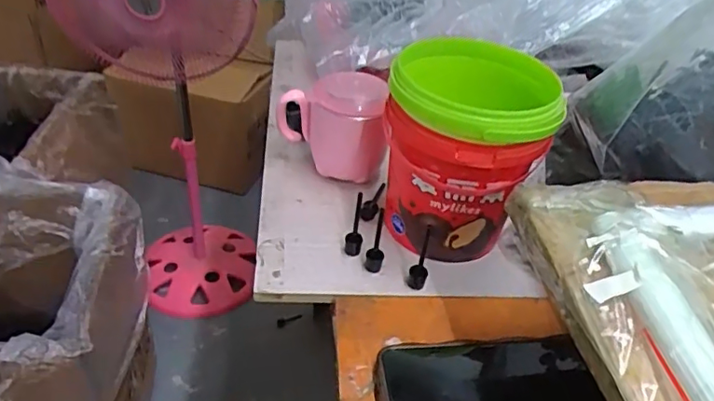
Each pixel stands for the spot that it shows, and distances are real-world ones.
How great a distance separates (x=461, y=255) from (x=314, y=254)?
127 mm

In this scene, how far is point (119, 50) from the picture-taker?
3.535ft

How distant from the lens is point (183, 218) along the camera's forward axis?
5.089 ft

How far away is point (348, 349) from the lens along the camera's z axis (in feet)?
1.344

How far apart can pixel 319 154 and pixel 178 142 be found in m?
0.709

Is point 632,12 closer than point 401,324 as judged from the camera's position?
No

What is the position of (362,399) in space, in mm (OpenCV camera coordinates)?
(3, 133, 382)

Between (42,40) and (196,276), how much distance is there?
28.78 inches

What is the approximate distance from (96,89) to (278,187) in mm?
835

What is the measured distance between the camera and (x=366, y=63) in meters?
0.579

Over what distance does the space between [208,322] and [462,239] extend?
958 mm

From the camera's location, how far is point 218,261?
4.577 feet

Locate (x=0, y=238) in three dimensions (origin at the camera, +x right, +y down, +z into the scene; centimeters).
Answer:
(-54.5, 5.8, 87.3)

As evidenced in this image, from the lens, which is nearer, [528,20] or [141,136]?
[528,20]

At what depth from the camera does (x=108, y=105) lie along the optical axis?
48.91 inches

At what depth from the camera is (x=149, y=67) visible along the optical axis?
3.318 feet

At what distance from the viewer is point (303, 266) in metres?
0.480

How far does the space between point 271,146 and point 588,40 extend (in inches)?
12.91

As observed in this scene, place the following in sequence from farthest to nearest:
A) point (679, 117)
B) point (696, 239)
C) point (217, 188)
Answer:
point (217, 188) → point (679, 117) → point (696, 239)

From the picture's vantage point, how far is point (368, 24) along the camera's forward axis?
591 millimetres

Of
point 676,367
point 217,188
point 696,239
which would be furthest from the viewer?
point 217,188

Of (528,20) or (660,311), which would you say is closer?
(660,311)

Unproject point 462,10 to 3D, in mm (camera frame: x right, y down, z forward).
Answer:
(100, -179, 538)
